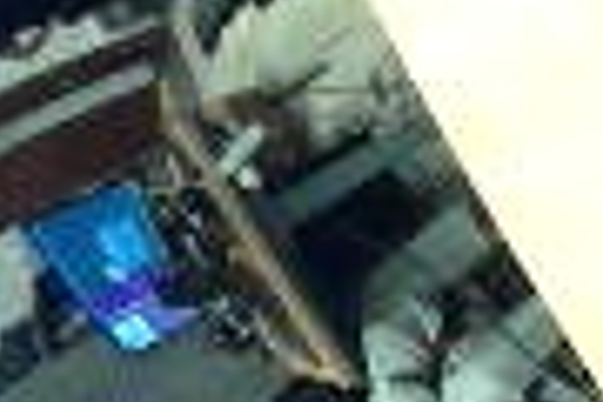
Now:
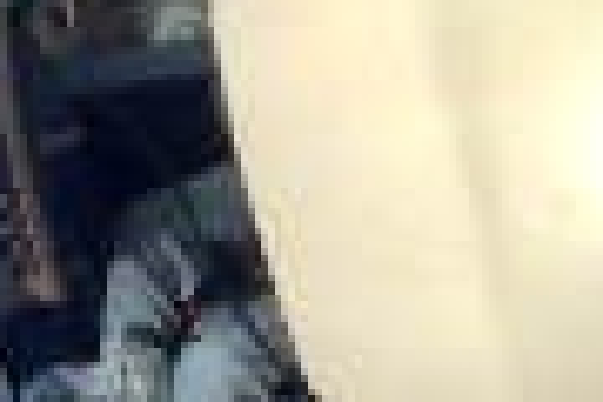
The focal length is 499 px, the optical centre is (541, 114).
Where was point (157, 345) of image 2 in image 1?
[419, 383]
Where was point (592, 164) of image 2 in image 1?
out of view
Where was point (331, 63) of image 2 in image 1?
out of view
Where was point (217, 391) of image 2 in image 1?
out of view
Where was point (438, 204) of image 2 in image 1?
out of view
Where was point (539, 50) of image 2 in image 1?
out of view
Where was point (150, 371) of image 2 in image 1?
out of view
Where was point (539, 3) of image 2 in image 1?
out of view
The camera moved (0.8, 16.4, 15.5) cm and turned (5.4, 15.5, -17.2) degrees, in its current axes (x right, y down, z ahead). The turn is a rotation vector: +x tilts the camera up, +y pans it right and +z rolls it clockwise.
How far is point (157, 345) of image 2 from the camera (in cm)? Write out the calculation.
Same point in image 1: (419, 383)
Lens distortion: too large to triangulate
Estimated depth ~ 86.6 cm
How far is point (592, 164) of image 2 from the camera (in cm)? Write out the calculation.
Same point in image 1: out of view, so can't triangulate
Estimated depth ~ 16.3 cm
